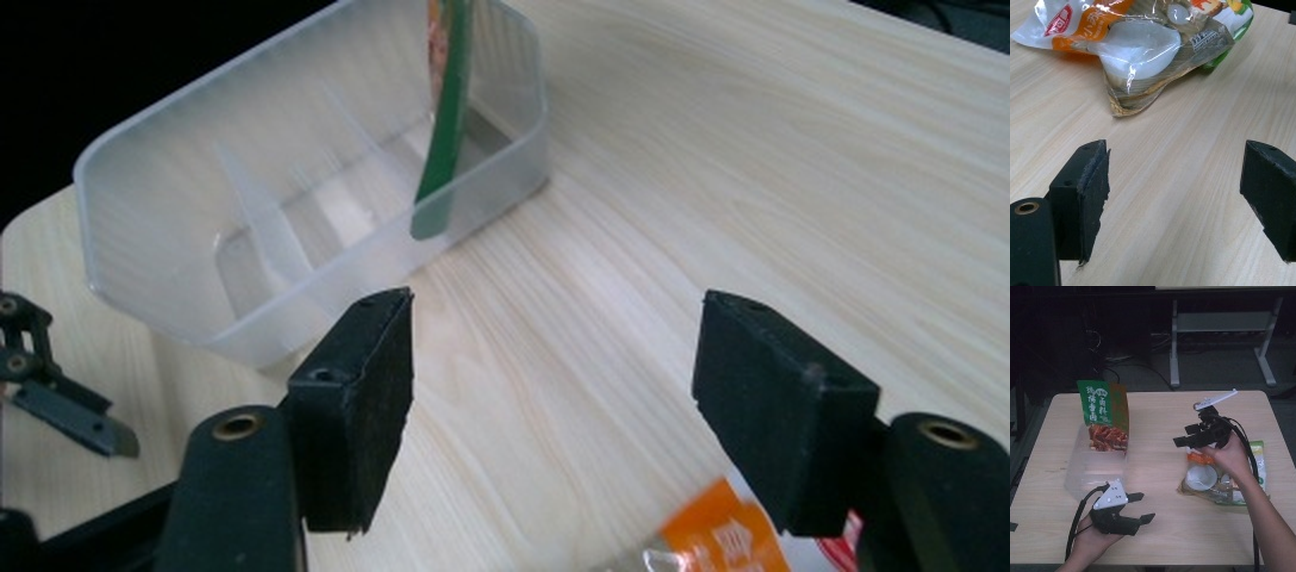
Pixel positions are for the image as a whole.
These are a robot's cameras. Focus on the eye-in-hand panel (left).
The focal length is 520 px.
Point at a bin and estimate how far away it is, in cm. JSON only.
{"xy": [179, 215], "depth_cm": 33.1}
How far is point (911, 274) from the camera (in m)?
0.237
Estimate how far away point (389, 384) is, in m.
0.084
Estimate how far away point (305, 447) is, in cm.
6.9
